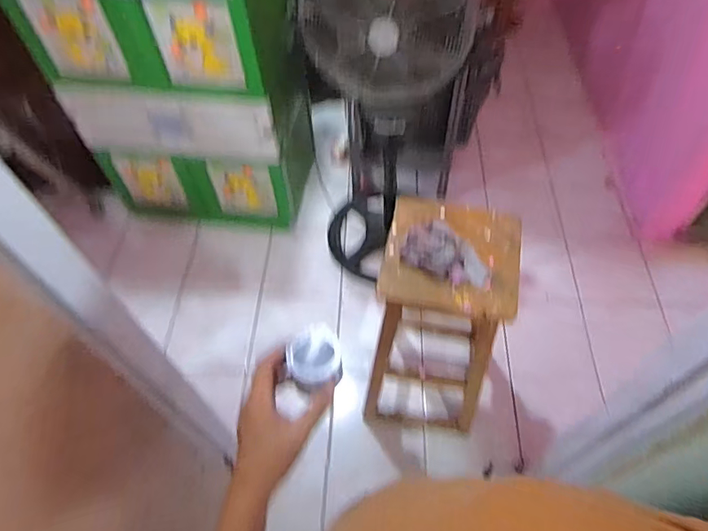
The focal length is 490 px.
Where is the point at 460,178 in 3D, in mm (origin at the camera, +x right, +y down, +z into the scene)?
(485, -392, 2193)

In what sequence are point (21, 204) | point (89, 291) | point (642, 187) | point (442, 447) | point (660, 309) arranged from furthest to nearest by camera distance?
point (642, 187) → point (660, 309) → point (442, 447) → point (89, 291) → point (21, 204)

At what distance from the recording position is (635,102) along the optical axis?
2.132 meters

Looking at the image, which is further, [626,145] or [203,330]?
[626,145]

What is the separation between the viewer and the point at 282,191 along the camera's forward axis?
1.996 metres

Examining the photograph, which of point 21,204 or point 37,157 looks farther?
point 37,157

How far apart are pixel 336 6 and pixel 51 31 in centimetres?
87.0

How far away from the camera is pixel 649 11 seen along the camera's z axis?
2028 mm

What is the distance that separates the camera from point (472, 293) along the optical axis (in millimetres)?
1058

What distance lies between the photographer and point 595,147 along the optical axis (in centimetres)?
240.1

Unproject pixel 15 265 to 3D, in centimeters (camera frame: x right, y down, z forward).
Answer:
(-34.6, 0.1, 52.0)

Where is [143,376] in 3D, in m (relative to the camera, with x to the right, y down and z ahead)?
(-0.326, 0.174, 0.780)

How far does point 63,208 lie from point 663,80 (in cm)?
257.4

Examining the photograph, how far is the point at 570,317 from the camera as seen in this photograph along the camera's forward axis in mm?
1949

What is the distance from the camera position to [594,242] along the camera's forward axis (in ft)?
7.227

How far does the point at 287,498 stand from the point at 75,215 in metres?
1.498

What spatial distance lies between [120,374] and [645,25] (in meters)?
2.393

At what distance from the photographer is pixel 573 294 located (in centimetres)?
197.6

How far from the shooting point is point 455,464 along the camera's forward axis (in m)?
1.583

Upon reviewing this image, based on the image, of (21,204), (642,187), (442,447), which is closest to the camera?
(21,204)

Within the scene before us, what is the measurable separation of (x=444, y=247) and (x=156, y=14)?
1062 mm

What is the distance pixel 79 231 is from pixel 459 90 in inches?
67.38

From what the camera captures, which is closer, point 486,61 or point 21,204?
point 21,204
